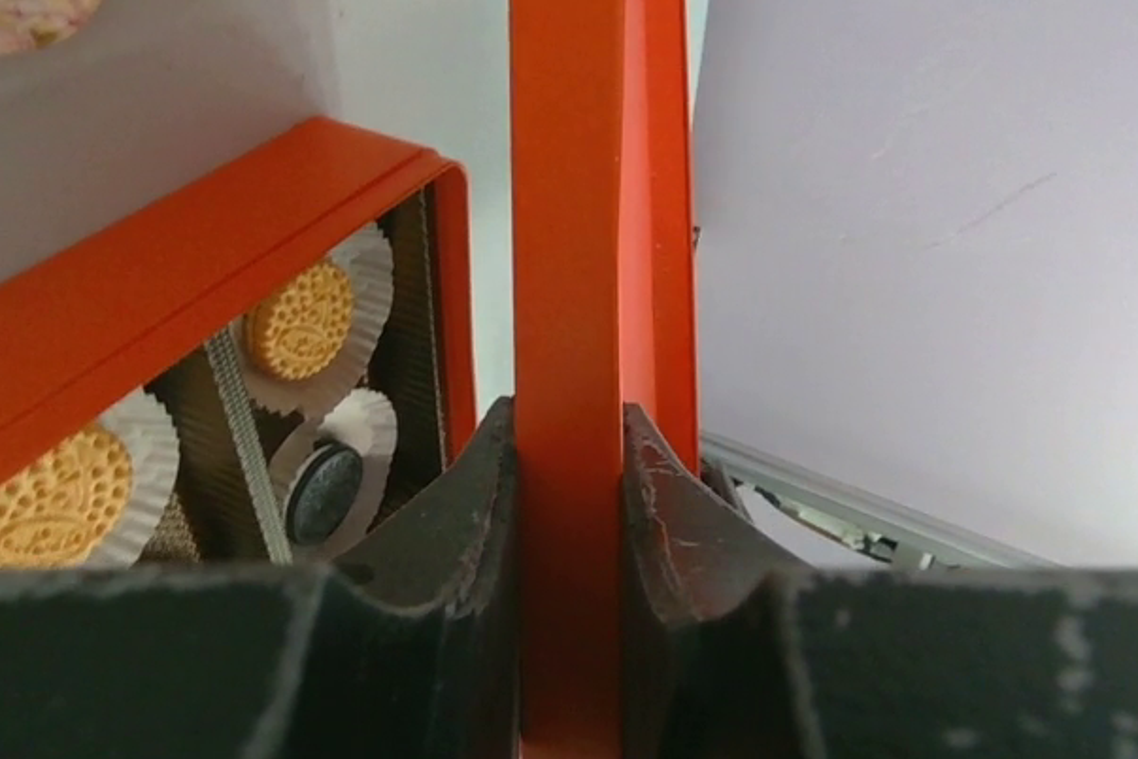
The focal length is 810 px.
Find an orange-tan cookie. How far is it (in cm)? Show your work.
Pixel: (297, 323)
Edge pixels: (254, 361), (351, 293)
Size in pixels = √((351 - 254)² + (361 - 293)²) = 118 px
Physical size ≈ 4.7 cm
Distance from the camera = focal length · physical size / size in pixels = 810 · 4.7 / 118 = 32.3 cm
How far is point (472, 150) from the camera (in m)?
0.41
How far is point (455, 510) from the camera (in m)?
0.09
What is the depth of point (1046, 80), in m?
0.65
